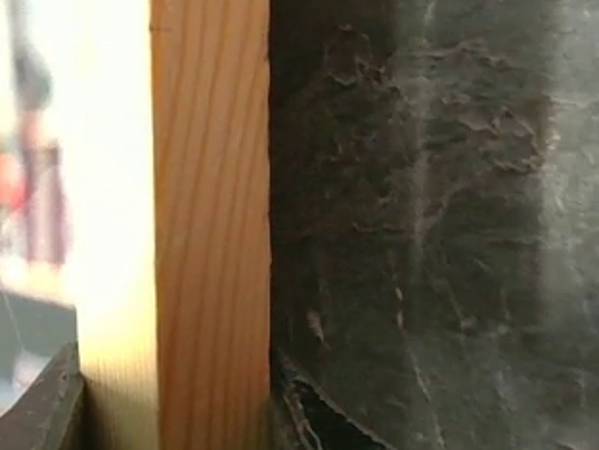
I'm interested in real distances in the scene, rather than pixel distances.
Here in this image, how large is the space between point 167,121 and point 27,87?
9.6cm

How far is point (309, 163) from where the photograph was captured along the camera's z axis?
167 mm

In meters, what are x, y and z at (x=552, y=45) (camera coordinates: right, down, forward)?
(0.039, -0.028, 0.138)

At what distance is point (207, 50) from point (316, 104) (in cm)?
5.6

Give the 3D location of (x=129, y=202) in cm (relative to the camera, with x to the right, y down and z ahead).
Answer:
(-2.3, -0.3, 10.9)

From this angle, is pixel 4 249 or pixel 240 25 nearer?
pixel 240 25

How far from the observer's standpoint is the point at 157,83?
0.348ft

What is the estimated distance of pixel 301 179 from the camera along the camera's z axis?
0.168 m

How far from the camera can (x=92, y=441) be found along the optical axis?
0.109 m

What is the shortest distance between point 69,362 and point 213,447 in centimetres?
2.9

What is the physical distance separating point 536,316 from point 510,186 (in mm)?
22

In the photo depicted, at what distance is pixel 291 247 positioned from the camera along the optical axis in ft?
0.562

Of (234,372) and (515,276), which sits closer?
(234,372)

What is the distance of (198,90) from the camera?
0.111 metres

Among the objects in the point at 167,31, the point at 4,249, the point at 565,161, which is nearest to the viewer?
the point at 167,31

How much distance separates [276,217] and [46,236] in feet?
0.183

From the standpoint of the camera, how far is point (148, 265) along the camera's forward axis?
0.107 metres

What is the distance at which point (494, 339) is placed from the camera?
0.482 ft

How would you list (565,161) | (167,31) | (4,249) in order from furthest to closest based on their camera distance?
(4,249), (565,161), (167,31)

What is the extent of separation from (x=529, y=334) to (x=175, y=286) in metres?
0.066

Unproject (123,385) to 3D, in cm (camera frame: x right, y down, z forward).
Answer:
(-2.4, 2.2, 11.1)

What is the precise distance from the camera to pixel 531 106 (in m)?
0.141
